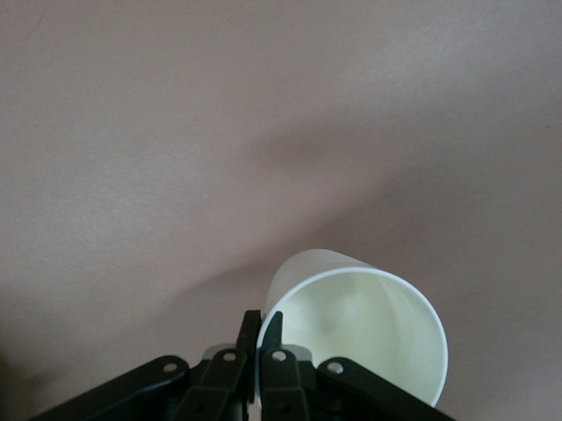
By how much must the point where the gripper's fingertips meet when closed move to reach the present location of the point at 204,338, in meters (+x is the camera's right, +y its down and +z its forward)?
(-0.055, 0.040, 0.115)

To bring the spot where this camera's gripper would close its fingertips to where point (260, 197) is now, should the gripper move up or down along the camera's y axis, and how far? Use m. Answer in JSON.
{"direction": "up", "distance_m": 0.075}

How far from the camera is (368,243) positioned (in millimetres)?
279

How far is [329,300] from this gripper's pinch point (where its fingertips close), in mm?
59

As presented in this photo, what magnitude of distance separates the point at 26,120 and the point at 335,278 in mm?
247

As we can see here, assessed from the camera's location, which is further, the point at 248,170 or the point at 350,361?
the point at 248,170

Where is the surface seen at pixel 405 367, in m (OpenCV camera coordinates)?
(0.059, 0.075, 0.165)

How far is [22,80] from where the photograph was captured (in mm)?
243

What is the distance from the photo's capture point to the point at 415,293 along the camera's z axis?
0.14m

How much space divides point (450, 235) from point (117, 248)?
0.27 metres

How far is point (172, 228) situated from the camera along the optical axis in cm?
26.5

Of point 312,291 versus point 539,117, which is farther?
point 539,117

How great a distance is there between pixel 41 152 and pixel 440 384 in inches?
11.51

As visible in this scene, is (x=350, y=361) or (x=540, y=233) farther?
(x=540, y=233)

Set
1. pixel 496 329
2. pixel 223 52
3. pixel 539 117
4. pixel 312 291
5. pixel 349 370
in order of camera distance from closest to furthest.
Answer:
pixel 349 370, pixel 312 291, pixel 223 52, pixel 539 117, pixel 496 329

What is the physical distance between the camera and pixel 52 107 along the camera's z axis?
9.71 inches

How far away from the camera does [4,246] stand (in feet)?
0.84

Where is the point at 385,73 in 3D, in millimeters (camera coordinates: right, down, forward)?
(79, -109, 262)

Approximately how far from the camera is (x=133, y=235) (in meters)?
0.26

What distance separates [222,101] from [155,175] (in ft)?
0.25

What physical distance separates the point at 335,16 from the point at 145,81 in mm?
150

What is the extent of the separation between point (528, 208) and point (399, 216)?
114mm

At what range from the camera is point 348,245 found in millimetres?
278

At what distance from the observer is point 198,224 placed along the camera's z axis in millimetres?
267

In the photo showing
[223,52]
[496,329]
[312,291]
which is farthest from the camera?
[496,329]

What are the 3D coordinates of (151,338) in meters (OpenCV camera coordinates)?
(-0.108, 0.101, 0.276)

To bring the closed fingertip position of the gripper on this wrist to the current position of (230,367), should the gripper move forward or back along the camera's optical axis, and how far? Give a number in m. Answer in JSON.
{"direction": "back", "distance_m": 0.053}
